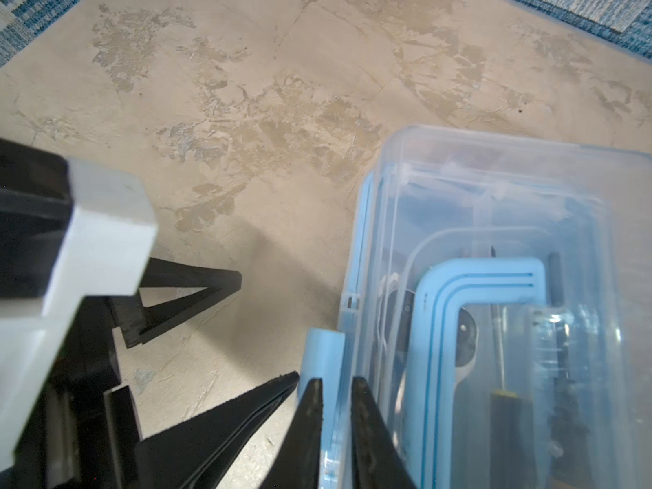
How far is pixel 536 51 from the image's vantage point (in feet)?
0.975

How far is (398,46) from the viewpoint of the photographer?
31.0 cm

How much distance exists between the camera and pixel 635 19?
293mm

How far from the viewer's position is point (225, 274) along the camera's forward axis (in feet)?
0.638

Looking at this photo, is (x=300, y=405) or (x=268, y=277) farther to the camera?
(x=268, y=277)

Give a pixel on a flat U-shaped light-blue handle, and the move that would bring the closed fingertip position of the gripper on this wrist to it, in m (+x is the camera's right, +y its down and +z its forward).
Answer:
[479, 282], offset (0.062, -0.034, 0.020)

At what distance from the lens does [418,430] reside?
10.4 centimetres

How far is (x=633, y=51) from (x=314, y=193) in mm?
418

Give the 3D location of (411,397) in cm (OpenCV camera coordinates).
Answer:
(3.4, 5.6, 10.7)

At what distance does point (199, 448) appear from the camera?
0.107 metres

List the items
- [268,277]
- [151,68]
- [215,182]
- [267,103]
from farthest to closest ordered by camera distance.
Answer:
[151,68], [267,103], [215,182], [268,277]

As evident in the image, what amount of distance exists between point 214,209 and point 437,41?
0.303 metres

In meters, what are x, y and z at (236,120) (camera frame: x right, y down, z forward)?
(-0.095, -0.125, 0.298)

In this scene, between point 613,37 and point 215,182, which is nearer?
point 215,182

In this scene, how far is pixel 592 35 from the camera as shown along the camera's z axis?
11.83 inches

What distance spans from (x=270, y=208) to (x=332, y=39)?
209 millimetres

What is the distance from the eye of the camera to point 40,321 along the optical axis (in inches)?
3.02
